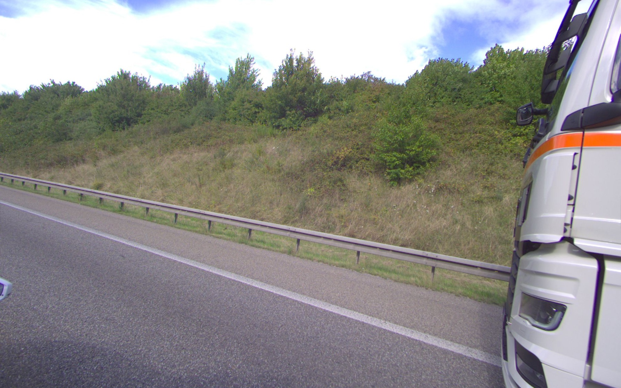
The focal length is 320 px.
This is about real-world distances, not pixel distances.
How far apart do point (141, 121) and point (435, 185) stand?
3643 cm

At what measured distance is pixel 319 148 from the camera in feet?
63.8

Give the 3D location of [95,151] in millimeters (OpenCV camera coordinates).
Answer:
(-19569, -4432, 28857)

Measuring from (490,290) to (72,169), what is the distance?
3197 centimetres

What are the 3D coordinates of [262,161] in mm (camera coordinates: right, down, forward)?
(-3338, -2646, 21445)

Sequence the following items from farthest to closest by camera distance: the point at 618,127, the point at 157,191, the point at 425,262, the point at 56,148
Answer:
the point at 56,148 > the point at 157,191 > the point at 425,262 > the point at 618,127

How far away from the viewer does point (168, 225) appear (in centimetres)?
1239

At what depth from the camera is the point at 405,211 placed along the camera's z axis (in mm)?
13392

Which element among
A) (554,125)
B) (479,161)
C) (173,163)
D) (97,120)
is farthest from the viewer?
(97,120)

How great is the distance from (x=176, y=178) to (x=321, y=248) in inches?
540

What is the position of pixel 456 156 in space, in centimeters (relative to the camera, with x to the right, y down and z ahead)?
(755, -232, 1669)

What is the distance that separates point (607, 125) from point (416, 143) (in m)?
13.7

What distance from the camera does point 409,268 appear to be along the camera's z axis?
10.2 metres

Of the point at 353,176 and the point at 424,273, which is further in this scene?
the point at 353,176

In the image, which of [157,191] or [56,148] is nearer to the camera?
[157,191]

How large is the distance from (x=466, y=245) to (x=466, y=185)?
411 cm

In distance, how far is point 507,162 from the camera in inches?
605

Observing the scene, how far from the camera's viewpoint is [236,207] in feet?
51.8

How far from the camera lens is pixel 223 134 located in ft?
92.6

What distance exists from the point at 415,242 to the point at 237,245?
20.3 feet

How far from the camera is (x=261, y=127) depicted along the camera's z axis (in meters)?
27.0

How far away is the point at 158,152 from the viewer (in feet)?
85.8

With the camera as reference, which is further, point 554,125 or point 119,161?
point 119,161
